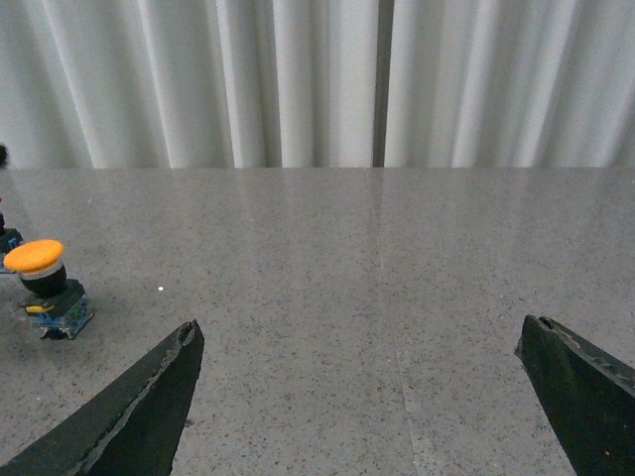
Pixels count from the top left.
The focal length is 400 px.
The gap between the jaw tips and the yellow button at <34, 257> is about 29 centimeters.
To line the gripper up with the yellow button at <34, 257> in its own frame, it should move 22 centimeters to the left and 8 centimeters down.
